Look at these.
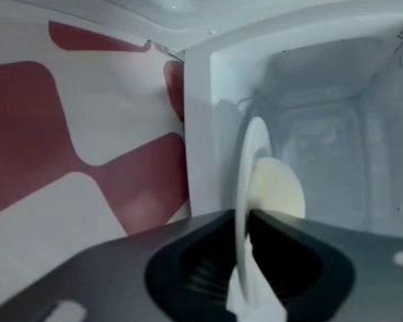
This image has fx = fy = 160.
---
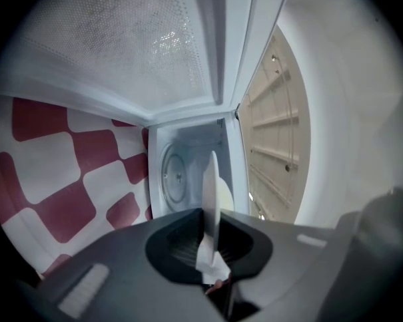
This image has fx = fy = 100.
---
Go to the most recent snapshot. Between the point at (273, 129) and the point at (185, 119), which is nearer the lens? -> the point at (185, 119)
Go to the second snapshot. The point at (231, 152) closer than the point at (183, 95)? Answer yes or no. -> no
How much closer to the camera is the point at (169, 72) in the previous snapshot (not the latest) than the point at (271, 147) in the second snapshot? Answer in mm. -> 3420 mm
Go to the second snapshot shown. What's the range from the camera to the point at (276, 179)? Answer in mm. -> approximately 3241 mm
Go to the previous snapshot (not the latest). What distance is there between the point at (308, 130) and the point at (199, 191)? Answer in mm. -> approximately 281 mm
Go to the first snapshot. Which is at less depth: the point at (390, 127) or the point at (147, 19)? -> the point at (147, 19)
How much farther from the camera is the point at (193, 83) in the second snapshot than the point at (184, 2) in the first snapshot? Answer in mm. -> 53 mm
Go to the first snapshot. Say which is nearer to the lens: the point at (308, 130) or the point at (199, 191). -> the point at (199, 191)
